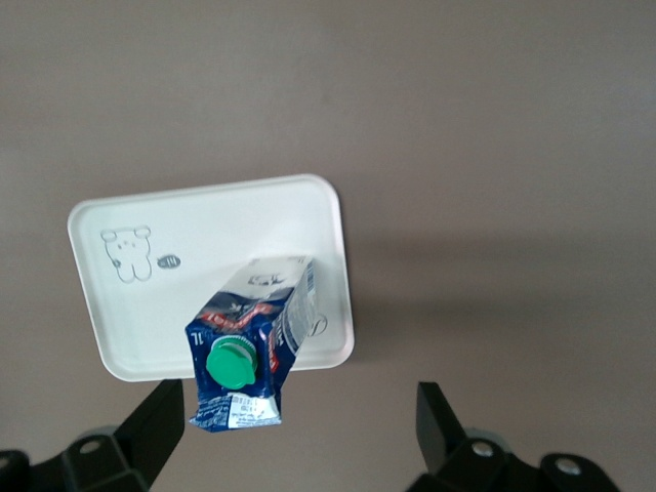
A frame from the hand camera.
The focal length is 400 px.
[INFO] camera range to the milk @ (249, 346): 260 millimetres
[INFO] point (632, 317) depth (from camera): 433 millimetres
[INFO] line length the milk @ (249, 346) to point (85, 77): 364 millimetres
